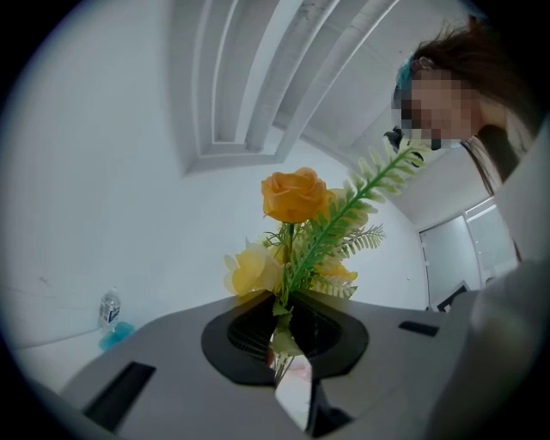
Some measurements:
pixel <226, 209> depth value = 0.640 m.
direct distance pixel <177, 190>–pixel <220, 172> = 0.266 m.
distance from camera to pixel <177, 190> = 0.574 m.
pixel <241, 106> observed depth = 0.629 m.
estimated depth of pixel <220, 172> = 0.712 m.
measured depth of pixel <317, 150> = 1.218 m.
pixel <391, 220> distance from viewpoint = 1.327 m.
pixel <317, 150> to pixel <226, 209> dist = 1.121 m.
